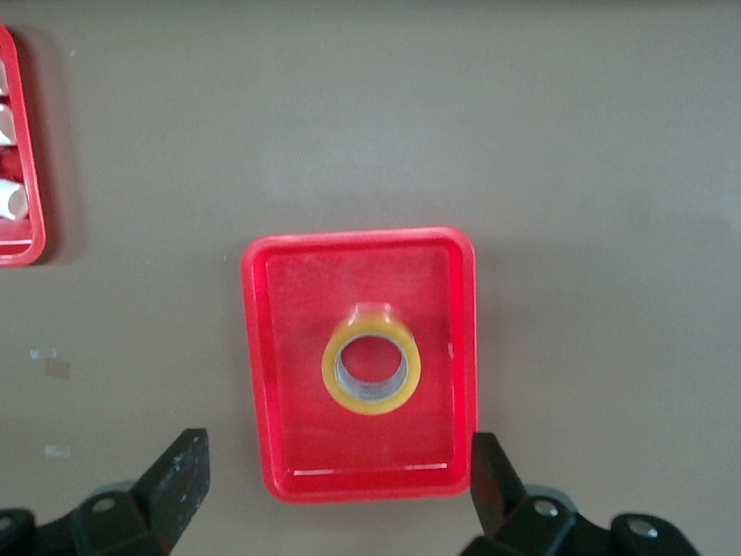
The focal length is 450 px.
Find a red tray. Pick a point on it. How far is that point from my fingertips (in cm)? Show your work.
Where the fingertips would meet: at (343, 443), depth ≈ 16.4 cm
Red tray: at (328, 451), depth ≈ 57.6 cm
Ahead = object depth - fingertip depth = 57.6 - 16.4 = 41.2 cm
Right of the fingertips ≈ -4.7 cm
Down from the fingertips ≈ 16.1 cm
Straight-line distance = √(ahead² + right² + down²) = √(41.2² + (-4.7)² + 16.1²) = 44.5 cm
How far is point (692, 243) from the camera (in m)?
0.530
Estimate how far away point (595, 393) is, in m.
0.561
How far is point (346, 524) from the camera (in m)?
0.593
